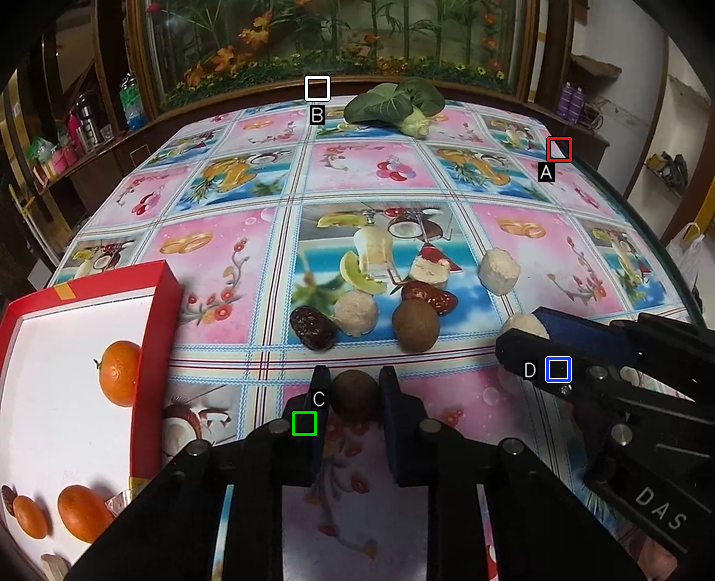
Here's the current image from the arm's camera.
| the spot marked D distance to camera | 7.3 cm |
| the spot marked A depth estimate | 37.1 cm |
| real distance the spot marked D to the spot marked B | 122.4 cm |
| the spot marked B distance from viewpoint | 87.1 cm |
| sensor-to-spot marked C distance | 8.4 cm |
